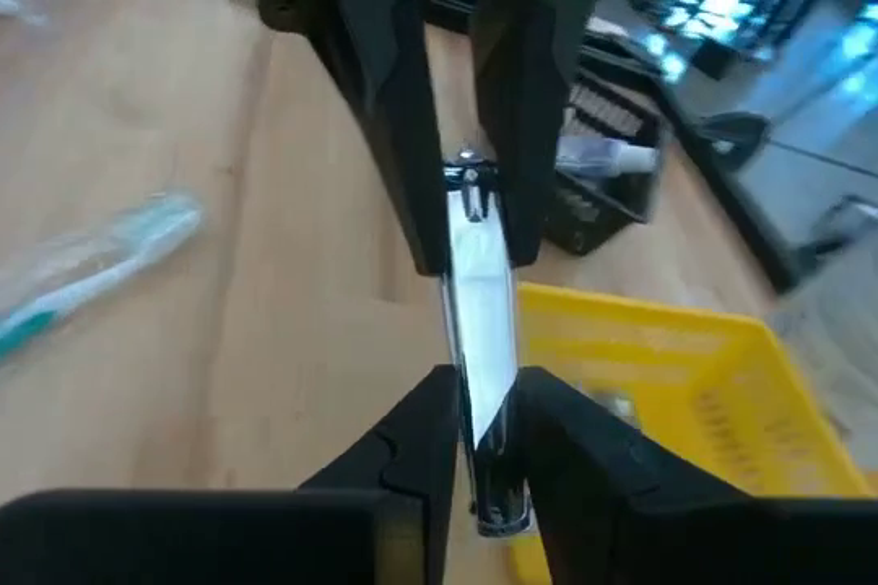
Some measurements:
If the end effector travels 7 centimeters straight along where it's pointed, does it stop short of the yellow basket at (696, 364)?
yes
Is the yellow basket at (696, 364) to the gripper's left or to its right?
right
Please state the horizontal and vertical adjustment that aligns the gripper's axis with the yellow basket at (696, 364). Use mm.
120 to the right, 75 down
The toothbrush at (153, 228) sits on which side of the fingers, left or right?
left
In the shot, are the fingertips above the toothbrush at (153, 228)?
no
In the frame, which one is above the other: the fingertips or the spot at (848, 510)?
the fingertips
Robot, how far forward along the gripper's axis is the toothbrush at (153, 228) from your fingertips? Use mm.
124
